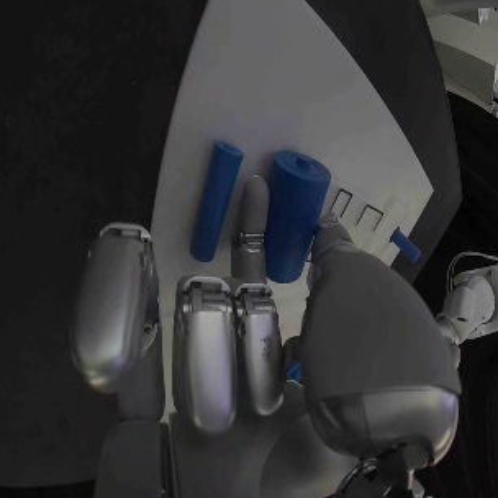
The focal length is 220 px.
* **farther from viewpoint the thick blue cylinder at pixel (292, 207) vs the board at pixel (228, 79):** thick blue cylinder
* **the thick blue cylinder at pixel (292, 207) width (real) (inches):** 1
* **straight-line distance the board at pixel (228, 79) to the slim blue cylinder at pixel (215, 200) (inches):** 2
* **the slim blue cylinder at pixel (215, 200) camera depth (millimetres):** 101
